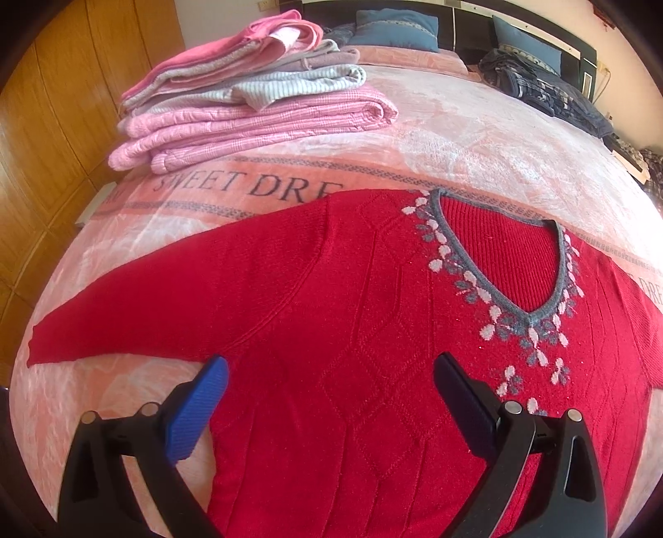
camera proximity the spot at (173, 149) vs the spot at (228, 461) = The spot at (228, 461).
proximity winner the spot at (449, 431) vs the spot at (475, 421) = The spot at (475, 421).
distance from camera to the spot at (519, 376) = 5 inches.
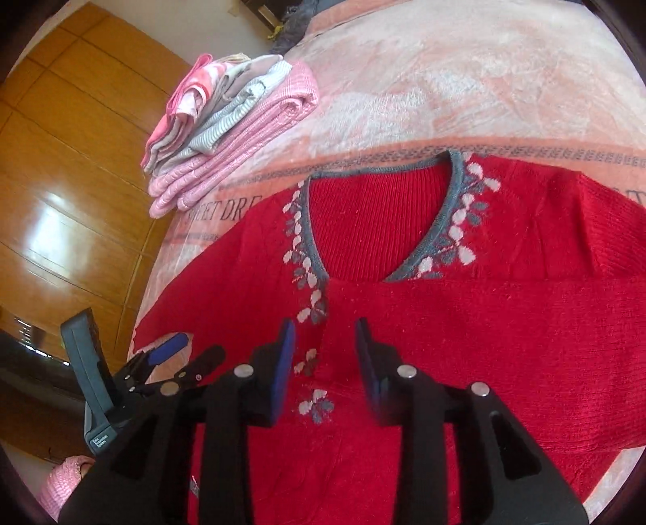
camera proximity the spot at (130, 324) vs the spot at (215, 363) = The spot at (215, 363).
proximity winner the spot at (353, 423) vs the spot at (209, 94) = The spot at (353, 423).
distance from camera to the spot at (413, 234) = 7 inches.
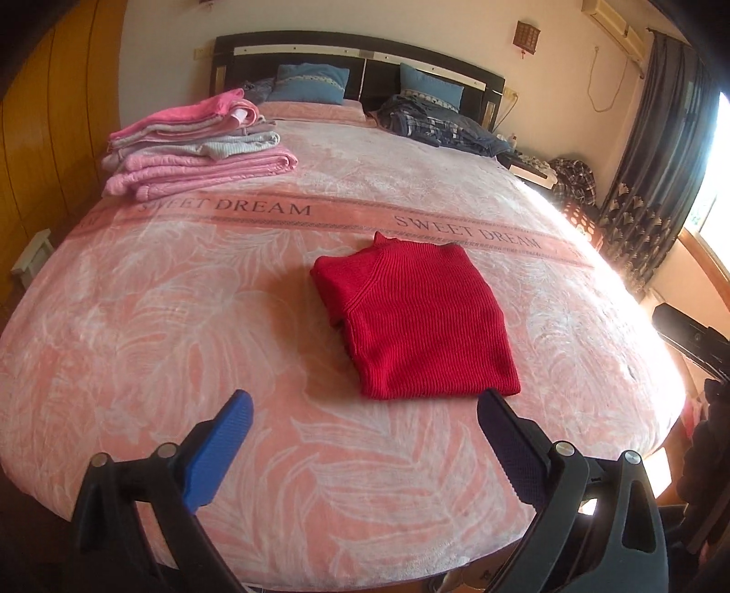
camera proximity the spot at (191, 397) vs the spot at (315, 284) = The spot at (191, 397).
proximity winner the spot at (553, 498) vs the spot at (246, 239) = The spot at (553, 498).
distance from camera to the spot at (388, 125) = 47 inches.
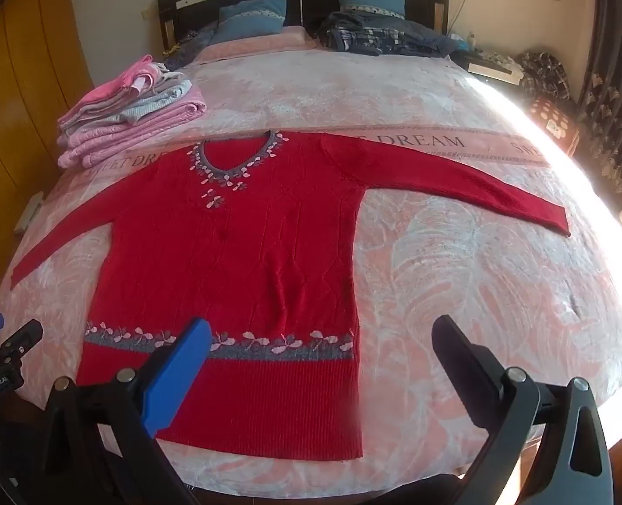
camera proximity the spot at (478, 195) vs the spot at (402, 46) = The spot at (478, 195).
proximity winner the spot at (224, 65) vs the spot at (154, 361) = The spot at (154, 361).
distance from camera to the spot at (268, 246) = 14 inches.
